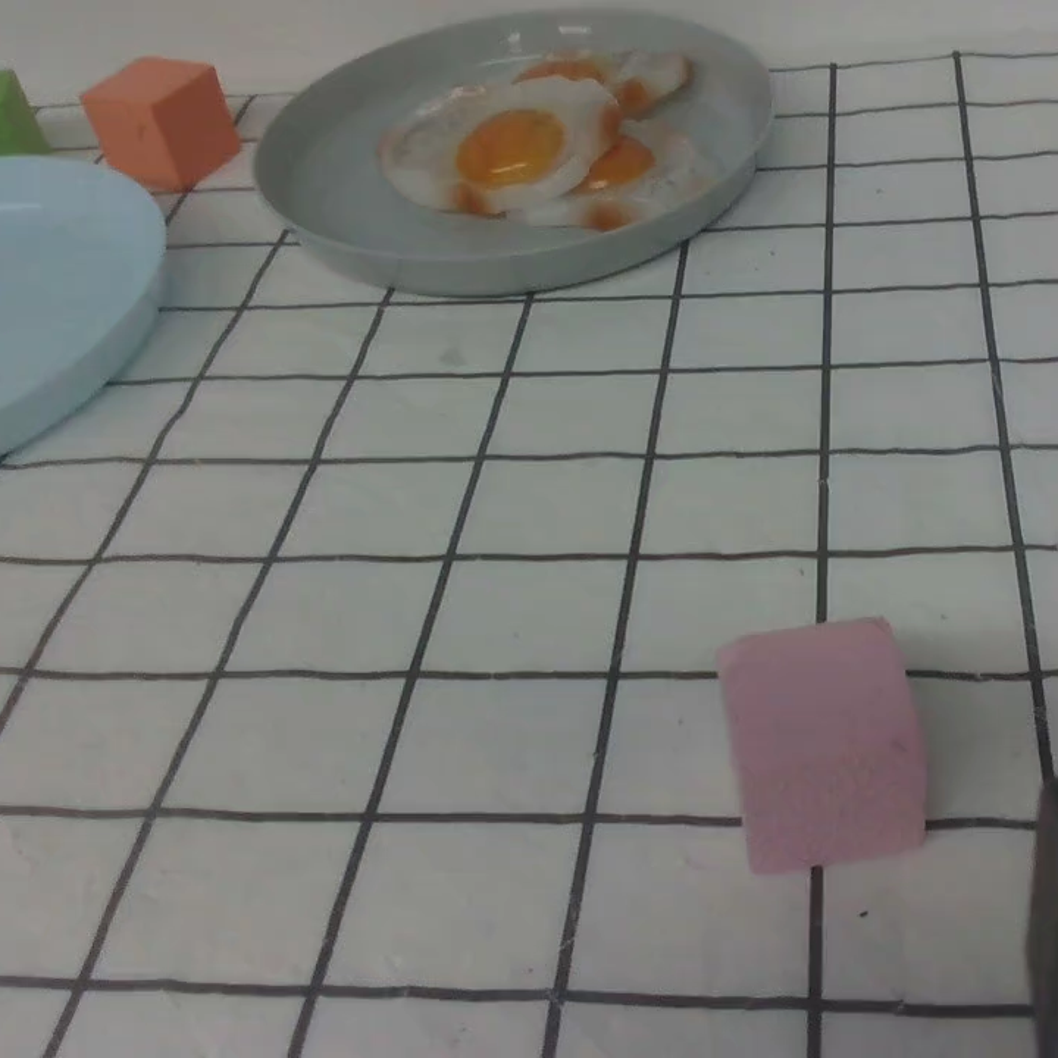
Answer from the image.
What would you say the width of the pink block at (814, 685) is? 3.5 cm
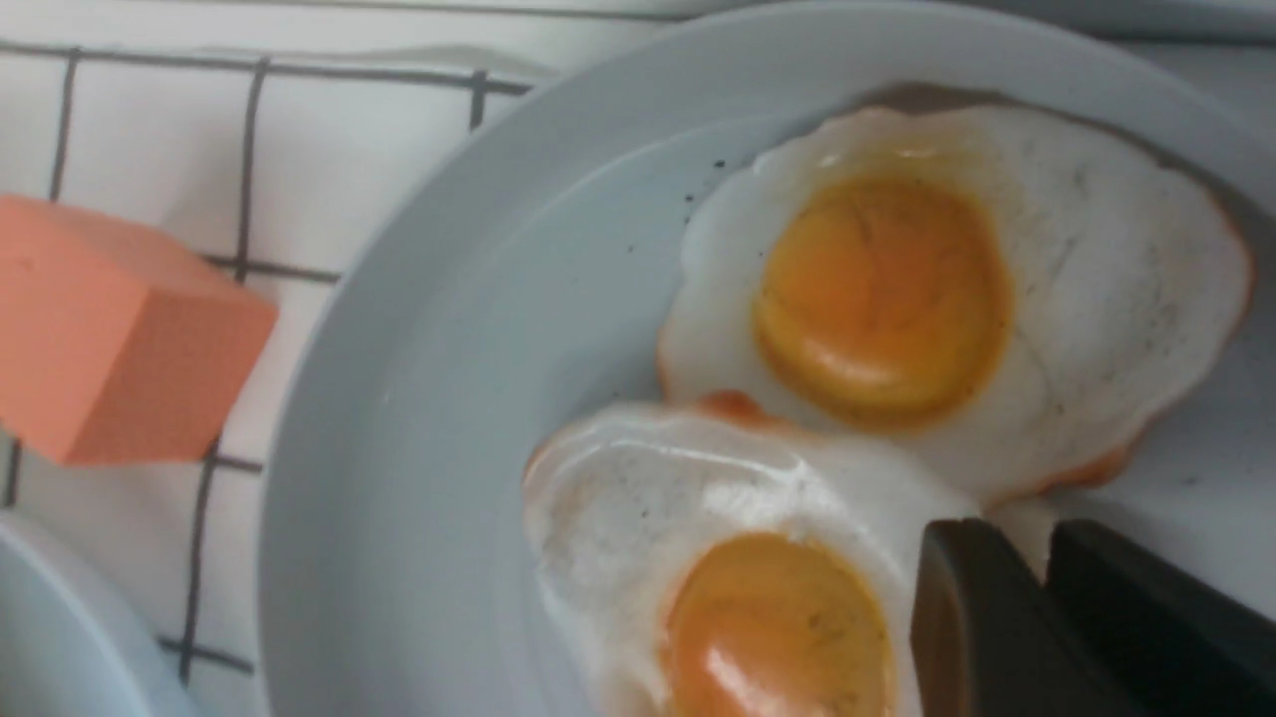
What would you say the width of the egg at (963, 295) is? 5.6 cm
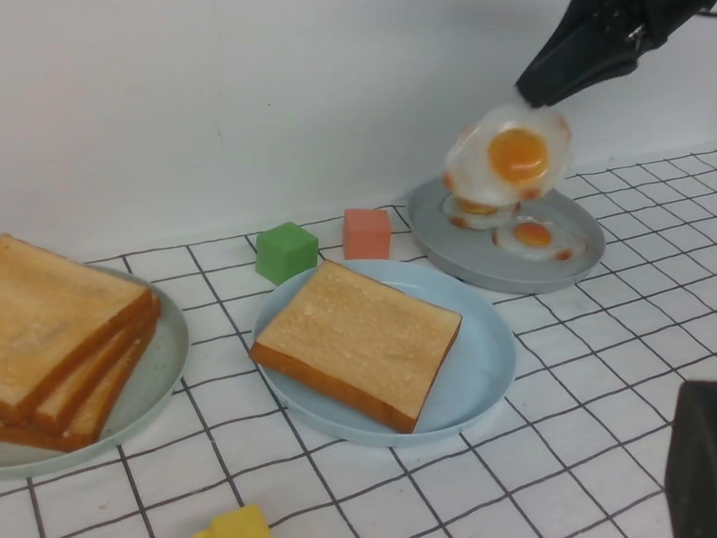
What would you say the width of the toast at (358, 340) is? 11.6 cm
